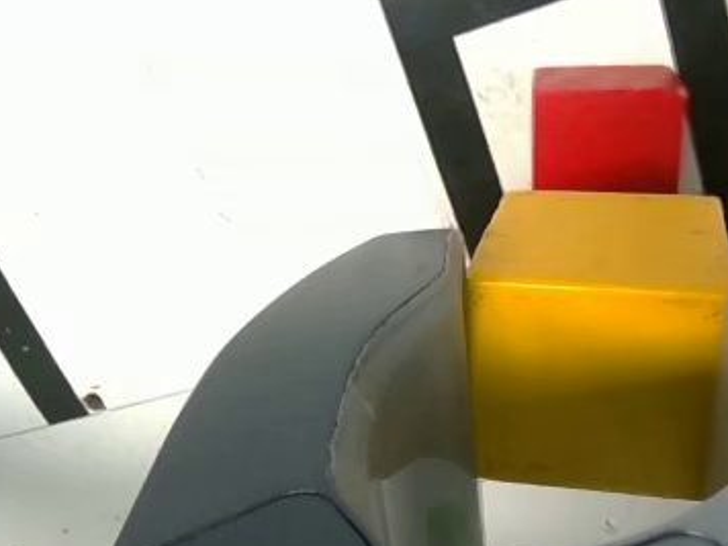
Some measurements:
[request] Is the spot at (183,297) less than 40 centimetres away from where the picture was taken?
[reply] Yes
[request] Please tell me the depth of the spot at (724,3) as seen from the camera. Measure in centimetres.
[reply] ~23 centimetres
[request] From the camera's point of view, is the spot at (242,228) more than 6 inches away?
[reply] Yes
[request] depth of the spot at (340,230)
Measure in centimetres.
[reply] ~28 centimetres
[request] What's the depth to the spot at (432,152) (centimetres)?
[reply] ~26 centimetres
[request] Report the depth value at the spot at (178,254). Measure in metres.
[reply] ~0.30 metres
